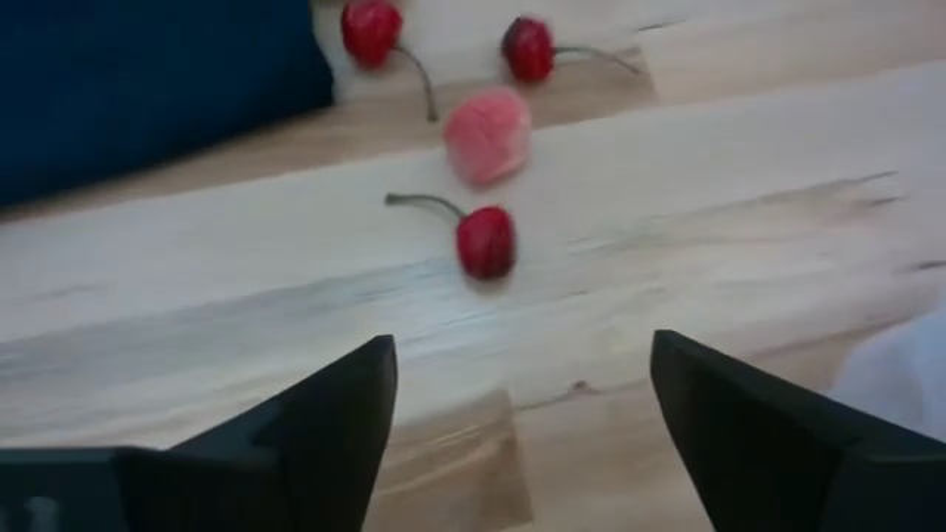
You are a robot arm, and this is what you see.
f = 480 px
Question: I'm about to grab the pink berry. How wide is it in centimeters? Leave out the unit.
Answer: 3.0

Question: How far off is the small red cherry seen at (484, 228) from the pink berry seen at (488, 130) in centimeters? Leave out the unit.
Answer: 3.3

